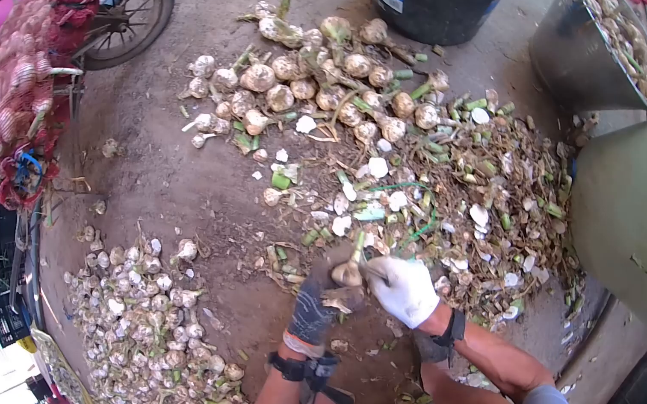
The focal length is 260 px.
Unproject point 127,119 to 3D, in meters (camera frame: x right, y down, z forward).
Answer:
(-0.620, -0.273, 0.634)

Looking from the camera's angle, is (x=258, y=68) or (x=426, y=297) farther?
(x=258, y=68)

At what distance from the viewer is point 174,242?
0.623 m

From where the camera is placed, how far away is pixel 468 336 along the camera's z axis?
299 mm

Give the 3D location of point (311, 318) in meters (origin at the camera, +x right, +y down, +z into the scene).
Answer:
(-0.016, 0.158, 0.334)

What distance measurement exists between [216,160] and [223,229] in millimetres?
167

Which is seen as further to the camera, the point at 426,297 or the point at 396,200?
the point at 396,200

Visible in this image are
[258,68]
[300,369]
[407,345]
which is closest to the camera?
[300,369]

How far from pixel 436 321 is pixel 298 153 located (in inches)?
16.14

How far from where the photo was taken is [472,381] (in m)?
0.486

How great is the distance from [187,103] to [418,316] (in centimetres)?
68.6

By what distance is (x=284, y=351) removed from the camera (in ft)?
1.122

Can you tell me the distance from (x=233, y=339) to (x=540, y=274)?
819 millimetres

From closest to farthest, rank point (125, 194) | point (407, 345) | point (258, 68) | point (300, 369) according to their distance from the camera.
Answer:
point (300, 369)
point (258, 68)
point (407, 345)
point (125, 194)

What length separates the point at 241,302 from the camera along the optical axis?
23.73 inches

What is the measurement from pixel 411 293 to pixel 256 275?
0.381 m

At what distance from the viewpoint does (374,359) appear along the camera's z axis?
21.64 inches

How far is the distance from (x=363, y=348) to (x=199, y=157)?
61.1cm

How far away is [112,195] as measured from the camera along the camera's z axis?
668 millimetres

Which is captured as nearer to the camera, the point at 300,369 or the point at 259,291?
the point at 300,369

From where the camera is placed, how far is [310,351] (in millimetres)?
339

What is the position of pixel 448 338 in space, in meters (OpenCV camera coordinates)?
(0.179, 0.191, 0.307)

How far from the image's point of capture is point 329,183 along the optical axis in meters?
0.534
